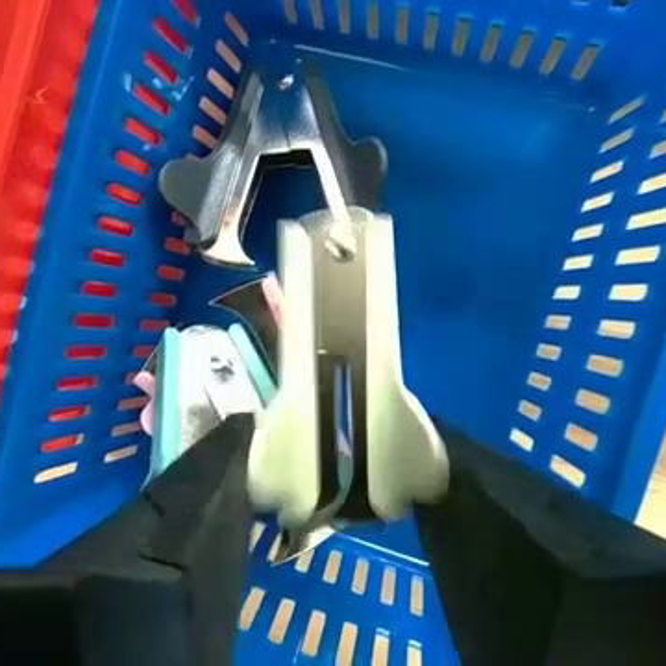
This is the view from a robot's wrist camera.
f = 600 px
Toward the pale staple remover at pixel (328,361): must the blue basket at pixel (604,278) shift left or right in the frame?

left

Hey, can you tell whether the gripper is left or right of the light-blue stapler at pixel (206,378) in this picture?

right

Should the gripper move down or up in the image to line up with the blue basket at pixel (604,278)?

up

